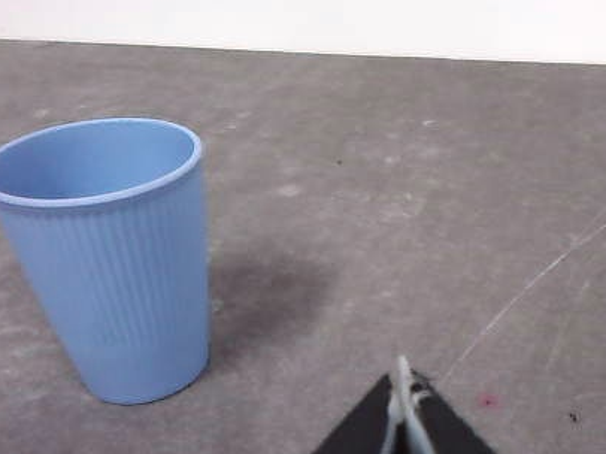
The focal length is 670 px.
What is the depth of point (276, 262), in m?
0.396
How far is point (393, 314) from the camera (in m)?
0.354
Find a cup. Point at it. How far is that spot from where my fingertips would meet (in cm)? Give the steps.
Where the fingertips would meet: pixel (402, 390), depth ~ 13.4 cm
Cup: pixel (97, 199), depth ~ 23.5 cm
Forward = object depth - fingertip depth = 23.5 - 13.4 = 10.1 cm
Right of the fingertips ~ -10.6 cm
Down from the fingertips ~ -4.7 cm
Straight-line distance = sqrt(forward**2 + right**2 + down**2) = sqrt(10.1**2 + (-10.6)**2 + (-4.7)**2) = 15.4 cm
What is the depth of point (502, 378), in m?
0.312
